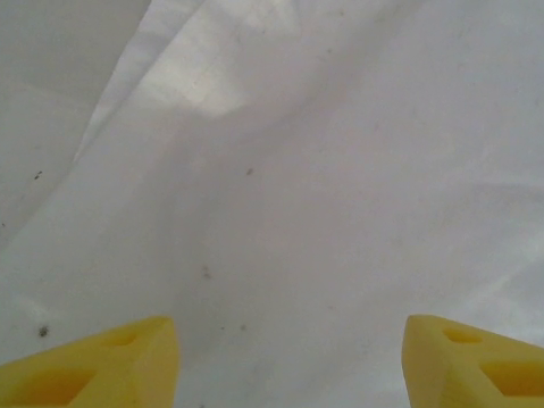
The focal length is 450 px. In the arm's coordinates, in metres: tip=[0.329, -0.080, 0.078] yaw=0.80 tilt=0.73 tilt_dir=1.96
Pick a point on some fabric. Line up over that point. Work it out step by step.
Fabric: at (373, 160)
Going straight down, the gripper lands at: (229, 311)
Gap right in the picture ≈ 0.055 m
Gap up in the picture ≈ 0.055 m
Picture right, in the arm's axes = (cos(yaw), sin(yaw)) = (cos(0.80), sin(0.80)) = (0.697, 0.717)
Picture up, in the arm's axes = (-sin(yaw), cos(yaw)) = (-0.717, 0.697)
Move = gap right × picture right + gap up × picture up = 0.055 × (0.697, 0.717) + 0.055 × (-0.717, 0.697) = (-0.001, 0.078) m
Target = tip + move = (0.329, -0.080) + (-0.001, 0.078) = (0.328, -0.002) m
Length of the move = √((-0.001)² + 0.078²) = 0.078 m
Lined up already (within 0.02 m)? 0.078 ≥ 0.02, so no
